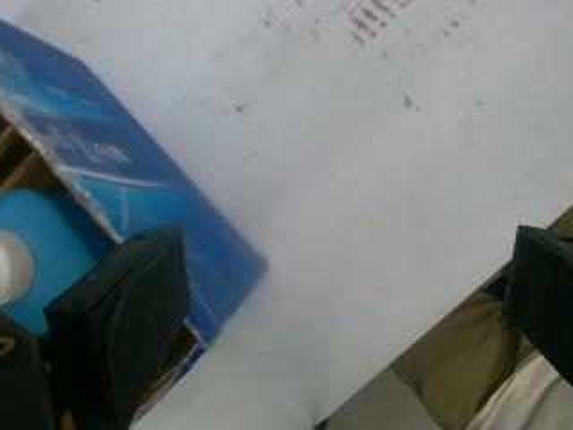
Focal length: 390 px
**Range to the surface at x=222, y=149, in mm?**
344 millimetres.

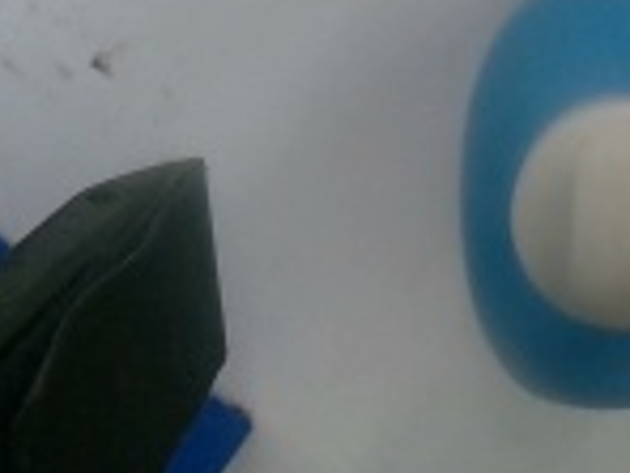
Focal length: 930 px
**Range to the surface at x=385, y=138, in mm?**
320 millimetres.

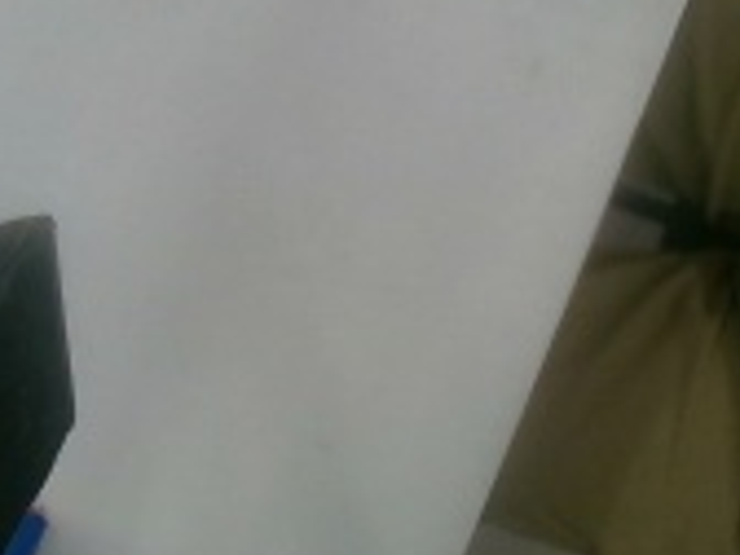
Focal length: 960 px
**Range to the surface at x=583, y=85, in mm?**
316 millimetres.

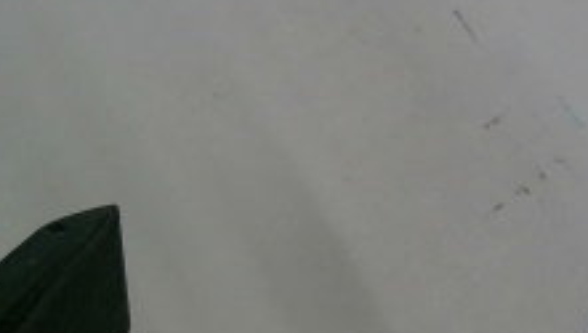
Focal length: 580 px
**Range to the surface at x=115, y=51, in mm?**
228 millimetres.

